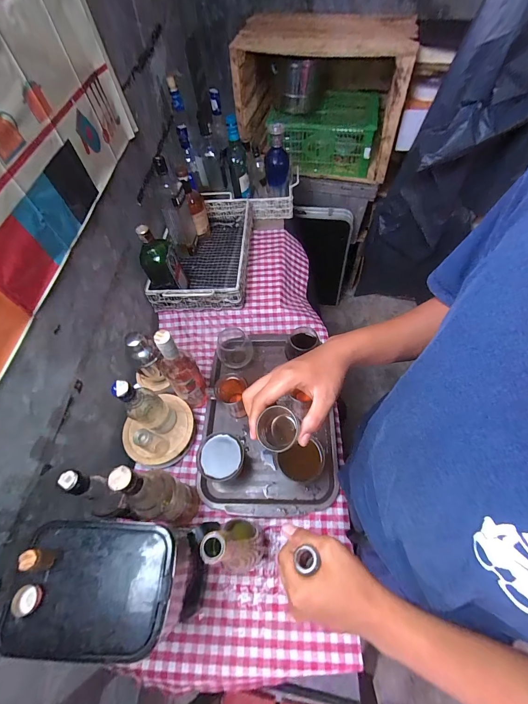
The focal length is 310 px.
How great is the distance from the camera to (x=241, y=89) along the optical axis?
3.513 feet

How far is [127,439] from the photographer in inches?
26.95

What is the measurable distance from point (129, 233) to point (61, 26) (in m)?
0.354

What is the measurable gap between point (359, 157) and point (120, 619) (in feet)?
4.723

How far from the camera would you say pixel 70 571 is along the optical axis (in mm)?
411

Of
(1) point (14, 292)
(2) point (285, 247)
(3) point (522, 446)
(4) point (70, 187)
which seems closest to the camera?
(3) point (522, 446)

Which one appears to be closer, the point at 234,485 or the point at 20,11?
the point at 20,11

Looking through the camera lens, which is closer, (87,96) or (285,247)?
(87,96)

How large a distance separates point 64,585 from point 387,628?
38.0cm

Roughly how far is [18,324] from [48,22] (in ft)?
1.612

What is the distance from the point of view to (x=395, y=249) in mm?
1501

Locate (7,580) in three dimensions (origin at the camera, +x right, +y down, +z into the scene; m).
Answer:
(-0.349, 0.310, 0.447)

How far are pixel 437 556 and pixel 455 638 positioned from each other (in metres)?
0.074

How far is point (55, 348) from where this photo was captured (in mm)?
528

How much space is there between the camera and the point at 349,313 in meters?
1.731

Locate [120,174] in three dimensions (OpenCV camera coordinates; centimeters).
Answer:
(-32.9, -41.5, 70.6)

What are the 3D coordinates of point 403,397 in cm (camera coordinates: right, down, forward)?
(15.4, 4.9, 33.2)

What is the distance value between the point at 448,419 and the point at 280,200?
0.933 meters

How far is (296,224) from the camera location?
1.303 m

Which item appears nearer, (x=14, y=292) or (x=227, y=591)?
(x=14, y=292)

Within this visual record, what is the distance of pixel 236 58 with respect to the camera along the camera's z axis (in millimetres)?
973

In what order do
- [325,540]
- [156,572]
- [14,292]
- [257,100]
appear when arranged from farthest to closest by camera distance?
1. [257,100]
2. [14,292]
3. [156,572]
4. [325,540]

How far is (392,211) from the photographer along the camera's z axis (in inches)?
50.43
